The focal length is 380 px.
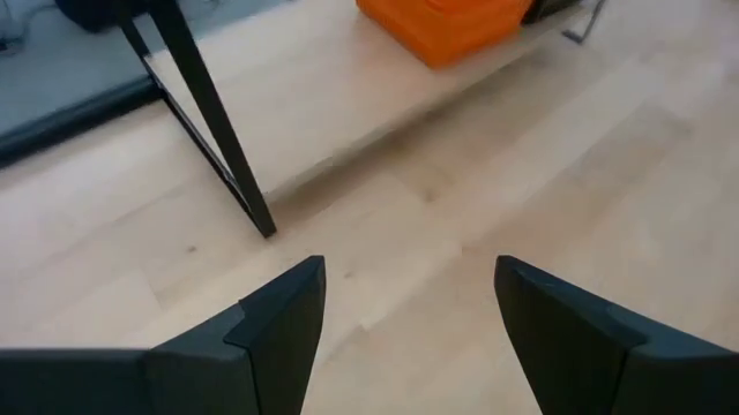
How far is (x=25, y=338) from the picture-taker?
9.47 inches

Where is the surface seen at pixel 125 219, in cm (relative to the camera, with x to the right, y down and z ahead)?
(-19.4, 0.6, 29.1)

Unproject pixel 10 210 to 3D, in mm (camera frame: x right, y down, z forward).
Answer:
(-290, -1, 297)

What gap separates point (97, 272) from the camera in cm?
26.6

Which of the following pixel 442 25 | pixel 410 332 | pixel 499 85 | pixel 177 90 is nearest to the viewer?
pixel 410 332

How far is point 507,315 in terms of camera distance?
9.6 cm

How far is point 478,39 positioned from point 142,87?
313mm

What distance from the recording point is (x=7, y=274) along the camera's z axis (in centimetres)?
26.6

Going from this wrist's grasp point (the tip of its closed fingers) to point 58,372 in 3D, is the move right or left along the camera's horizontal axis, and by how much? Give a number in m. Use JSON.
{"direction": "left", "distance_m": 0.040}

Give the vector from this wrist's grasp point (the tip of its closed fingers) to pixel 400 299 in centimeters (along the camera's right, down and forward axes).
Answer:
(0.8, 4.0, 14.3)

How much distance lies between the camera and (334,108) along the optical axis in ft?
0.953

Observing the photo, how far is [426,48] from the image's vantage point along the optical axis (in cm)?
29.9

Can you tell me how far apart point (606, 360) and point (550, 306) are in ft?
0.054

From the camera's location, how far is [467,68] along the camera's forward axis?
321 mm

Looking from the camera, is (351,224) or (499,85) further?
(499,85)

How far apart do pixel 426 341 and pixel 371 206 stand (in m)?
0.110

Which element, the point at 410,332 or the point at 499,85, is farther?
the point at 499,85

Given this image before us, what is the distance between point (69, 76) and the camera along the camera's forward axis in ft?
6.251

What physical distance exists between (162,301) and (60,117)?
21.3 centimetres

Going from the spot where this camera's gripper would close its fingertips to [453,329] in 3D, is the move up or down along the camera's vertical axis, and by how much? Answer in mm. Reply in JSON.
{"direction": "down", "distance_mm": 57}

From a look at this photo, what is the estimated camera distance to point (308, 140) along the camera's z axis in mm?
273

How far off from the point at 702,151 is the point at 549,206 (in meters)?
0.163

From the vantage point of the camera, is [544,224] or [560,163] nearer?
[544,224]

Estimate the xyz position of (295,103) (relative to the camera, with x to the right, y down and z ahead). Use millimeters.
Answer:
(-61, -86, 294)

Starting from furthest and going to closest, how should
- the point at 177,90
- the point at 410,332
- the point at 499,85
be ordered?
the point at 499,85, the point at 177,90, the point at 410,332

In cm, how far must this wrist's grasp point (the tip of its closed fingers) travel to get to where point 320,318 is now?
2.7

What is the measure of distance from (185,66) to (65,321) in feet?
0.667
